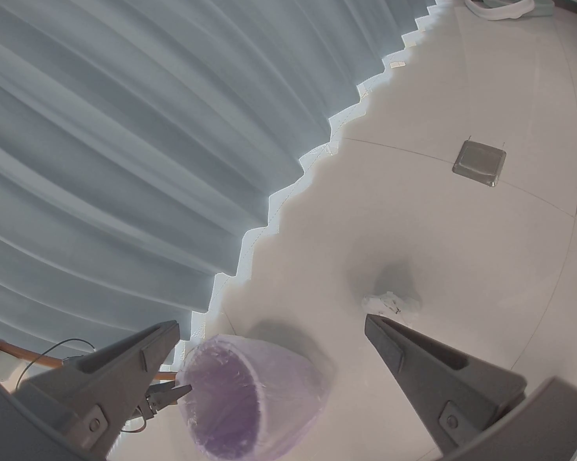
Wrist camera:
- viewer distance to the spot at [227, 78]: 43.4 centimetres.
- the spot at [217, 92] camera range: 41.3 centimetres.
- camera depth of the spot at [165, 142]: 42.7 centimetres.
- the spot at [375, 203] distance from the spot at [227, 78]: 51.5 centimetres.
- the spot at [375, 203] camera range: 51.2 centimetres.
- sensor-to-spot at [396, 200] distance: 47.8 centimetres.
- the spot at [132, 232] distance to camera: 44.7 centimetres.
